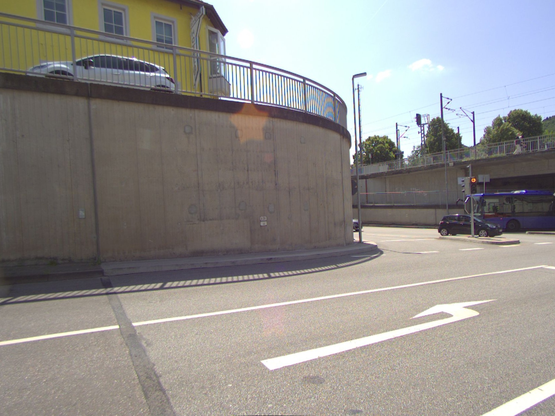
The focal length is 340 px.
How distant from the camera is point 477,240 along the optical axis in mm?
17482

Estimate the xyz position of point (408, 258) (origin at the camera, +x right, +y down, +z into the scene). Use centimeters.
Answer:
(409, 150, 1066)

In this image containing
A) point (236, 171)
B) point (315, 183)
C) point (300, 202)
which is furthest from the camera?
point (315, 183)

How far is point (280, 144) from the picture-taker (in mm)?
11329

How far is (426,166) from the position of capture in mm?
35662

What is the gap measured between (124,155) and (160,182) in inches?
43.3

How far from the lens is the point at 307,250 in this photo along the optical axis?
37.2 ft

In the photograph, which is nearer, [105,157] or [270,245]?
[105,157]

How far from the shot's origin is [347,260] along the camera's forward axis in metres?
9.90

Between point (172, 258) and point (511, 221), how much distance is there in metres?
28.1

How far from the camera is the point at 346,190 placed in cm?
1532

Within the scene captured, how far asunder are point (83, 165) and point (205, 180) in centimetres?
310

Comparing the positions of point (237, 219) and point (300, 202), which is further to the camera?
point (300, 202)

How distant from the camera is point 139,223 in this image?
883 centimetres

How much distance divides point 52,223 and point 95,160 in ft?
5.59

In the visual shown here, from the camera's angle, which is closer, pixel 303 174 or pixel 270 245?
pixel 270 245

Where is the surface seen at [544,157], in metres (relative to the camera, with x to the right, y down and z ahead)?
(23.34, -4.26, 30.12)

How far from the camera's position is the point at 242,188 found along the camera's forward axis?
10.5 m

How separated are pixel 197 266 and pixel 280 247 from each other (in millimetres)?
3425

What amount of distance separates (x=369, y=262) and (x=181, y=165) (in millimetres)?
5914

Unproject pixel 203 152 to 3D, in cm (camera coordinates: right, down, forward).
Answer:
(-212, -155, 982)

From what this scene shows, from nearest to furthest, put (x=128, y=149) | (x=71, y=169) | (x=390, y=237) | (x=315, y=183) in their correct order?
(x=71, y=169) < (x=128, y=149) < (x=315, y=183) < (x=390, y=237)

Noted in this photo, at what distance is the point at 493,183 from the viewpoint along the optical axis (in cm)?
3746
